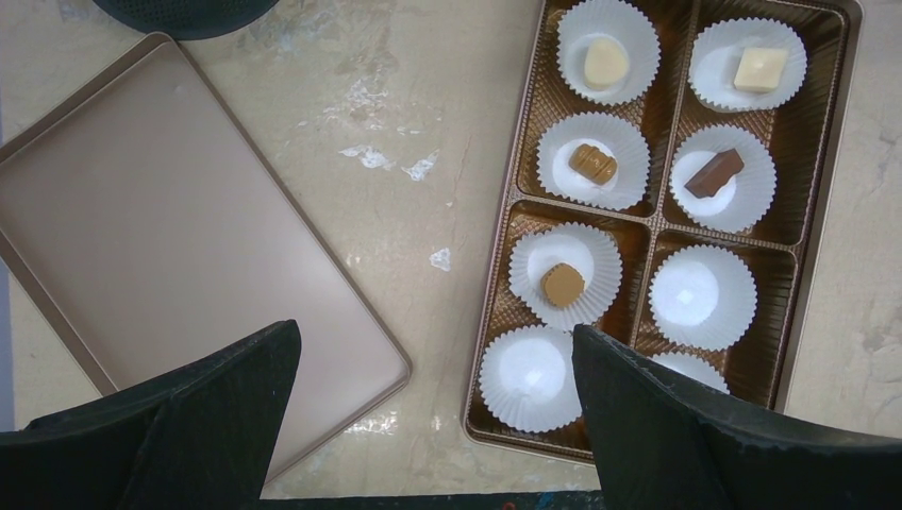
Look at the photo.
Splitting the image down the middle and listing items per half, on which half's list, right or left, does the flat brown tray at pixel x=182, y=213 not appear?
right
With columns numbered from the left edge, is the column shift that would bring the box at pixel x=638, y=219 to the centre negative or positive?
negative
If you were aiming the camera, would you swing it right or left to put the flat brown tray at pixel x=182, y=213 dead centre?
left
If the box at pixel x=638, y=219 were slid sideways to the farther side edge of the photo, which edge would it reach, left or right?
left
